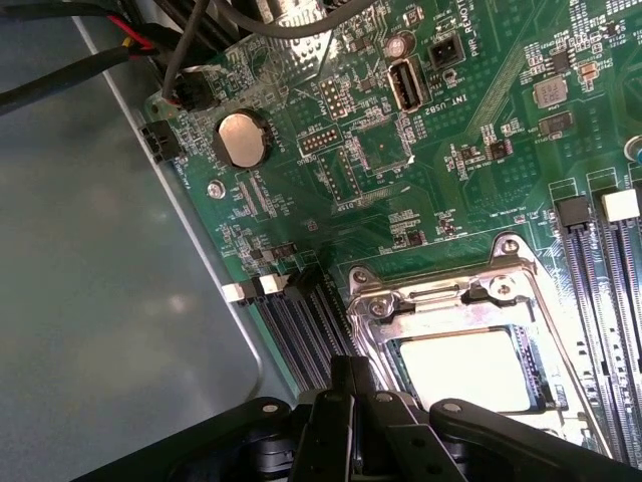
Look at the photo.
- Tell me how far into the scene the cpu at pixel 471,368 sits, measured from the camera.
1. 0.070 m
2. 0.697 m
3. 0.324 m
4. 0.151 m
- 4
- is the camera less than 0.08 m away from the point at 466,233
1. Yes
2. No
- 2
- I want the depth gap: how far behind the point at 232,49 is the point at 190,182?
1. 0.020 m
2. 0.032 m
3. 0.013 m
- 2
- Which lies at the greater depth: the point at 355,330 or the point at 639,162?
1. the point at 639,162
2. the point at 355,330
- 2
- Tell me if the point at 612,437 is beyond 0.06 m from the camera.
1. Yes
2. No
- 1
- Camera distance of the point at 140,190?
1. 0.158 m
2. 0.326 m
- 1
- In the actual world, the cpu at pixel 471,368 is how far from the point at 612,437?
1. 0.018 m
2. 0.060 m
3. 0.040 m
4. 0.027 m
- 2
